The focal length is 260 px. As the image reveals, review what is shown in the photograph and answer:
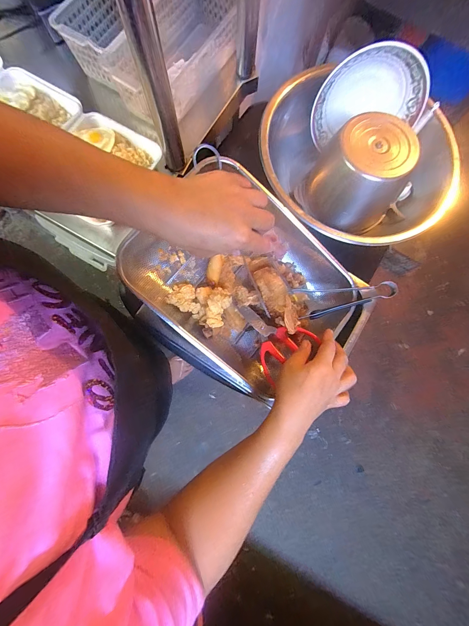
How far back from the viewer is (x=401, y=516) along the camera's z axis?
1.102m

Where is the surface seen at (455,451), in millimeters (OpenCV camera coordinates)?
(989, 620, 1150)

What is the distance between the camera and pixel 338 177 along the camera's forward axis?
1.510 ft

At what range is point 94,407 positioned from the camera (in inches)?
8.31

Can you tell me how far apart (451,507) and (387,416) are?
1.400 feet

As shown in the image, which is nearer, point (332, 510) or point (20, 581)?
point (20, 581)

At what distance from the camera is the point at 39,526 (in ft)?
0.500

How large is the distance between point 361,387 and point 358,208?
0.961 metres

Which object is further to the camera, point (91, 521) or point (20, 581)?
point (91, 521)

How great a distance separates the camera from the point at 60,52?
52.5 cm

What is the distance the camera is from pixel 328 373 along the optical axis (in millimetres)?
331

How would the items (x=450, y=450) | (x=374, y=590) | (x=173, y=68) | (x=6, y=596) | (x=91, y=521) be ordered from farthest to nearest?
(x=450, y=450) → (x=374, y=590) → (x=173, y=68) → (x=91, y=521) → (x=6, y=596)

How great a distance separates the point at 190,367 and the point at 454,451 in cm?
123.7

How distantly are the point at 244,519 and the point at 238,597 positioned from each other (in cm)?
124.7

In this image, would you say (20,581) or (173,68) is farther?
(173,68)

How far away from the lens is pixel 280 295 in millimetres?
402

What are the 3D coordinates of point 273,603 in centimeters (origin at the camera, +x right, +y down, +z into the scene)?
(15.2, 114.0, 101.4)

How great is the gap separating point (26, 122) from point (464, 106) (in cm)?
113.1

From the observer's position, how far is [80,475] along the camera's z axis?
0.184 meters

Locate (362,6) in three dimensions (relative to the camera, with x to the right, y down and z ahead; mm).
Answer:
(372, -891, 741)

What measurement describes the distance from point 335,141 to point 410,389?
1165mm

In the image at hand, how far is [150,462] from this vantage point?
1.040 metres

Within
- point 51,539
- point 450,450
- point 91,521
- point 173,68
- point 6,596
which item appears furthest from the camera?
point 450,450
